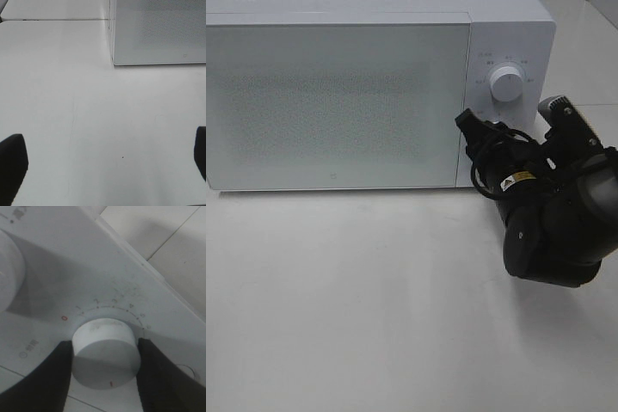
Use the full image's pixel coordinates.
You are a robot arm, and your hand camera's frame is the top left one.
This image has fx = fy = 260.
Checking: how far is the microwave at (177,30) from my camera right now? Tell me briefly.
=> Depth: 16.9 inches.
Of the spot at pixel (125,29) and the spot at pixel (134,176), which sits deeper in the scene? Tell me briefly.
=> Probably the spot at pixel (125,29).
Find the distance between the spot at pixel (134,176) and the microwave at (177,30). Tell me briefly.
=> Just about 9.8 inches.
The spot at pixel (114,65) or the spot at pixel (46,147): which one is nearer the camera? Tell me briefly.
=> The spot at pixel (46,147) sits closer.
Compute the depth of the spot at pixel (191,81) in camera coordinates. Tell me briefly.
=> 18.3 inches or so.
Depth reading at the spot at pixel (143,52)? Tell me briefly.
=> Close to 18.1 inches.
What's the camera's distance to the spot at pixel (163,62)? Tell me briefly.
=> It's roughly 19.1 inches from the lens.
